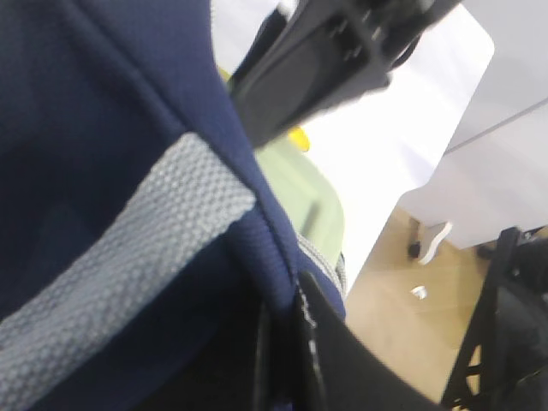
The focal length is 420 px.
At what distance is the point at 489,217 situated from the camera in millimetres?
1449

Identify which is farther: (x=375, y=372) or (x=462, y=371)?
(x=462, y=371)

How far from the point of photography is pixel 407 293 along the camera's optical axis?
1.521 m

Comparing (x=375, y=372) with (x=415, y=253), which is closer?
(x=375, y=372)

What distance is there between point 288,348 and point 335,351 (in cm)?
2.0

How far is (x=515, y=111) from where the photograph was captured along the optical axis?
1087 millimetres

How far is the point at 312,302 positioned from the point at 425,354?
1.554m

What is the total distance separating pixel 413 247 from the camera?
1.610 metres

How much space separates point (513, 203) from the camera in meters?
1.355

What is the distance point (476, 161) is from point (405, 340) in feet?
2.106

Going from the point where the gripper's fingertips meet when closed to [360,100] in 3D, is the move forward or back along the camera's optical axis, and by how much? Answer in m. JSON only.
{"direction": "forward", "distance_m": 0.409}

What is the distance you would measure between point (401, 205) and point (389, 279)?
280 mm

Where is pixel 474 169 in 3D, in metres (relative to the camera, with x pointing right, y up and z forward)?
(0.613, 0.066, 1.298)

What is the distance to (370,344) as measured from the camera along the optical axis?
1368 millimetres

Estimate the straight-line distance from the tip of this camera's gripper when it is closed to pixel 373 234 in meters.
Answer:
0.360

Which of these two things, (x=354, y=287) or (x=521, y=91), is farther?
(x=354, y=287)

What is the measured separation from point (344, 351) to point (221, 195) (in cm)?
3.8

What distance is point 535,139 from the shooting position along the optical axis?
1.133 m

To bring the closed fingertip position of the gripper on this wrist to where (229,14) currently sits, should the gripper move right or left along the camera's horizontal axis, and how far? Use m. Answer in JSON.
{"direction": "left", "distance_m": 0.052}

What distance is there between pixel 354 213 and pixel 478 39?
492 mm

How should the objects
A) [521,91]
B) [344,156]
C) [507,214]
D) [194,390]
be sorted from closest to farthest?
[194,390]
[344,156]
[521,91]
[507,214]

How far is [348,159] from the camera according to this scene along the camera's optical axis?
0.484m

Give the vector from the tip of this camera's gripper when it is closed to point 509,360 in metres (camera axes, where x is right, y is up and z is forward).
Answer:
(0.297, -0.184, 0.422)

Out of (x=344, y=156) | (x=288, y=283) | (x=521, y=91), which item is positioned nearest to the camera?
(x=288, y=283)

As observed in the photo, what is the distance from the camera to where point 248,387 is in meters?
0.065

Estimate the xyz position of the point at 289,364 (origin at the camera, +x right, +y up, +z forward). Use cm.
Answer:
(0.3, -3.8, 9.4)

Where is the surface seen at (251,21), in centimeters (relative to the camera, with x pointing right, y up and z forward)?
(-2.6, 19.4, 48.4)
